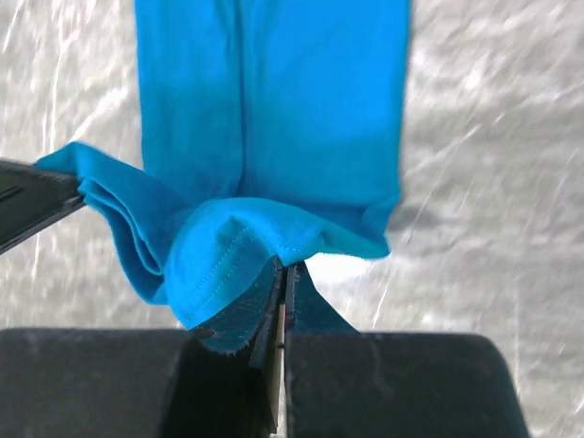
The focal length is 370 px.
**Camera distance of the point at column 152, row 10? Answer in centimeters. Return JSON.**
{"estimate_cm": 30.7}

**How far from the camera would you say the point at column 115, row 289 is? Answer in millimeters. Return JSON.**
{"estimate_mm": 380}

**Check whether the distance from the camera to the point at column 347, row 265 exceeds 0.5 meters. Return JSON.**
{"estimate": false}

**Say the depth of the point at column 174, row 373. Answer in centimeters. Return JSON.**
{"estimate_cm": 3.2}

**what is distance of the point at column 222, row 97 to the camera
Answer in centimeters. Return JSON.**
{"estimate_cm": 29.3}

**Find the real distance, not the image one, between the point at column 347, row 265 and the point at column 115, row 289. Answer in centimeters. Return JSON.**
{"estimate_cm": 24.5}

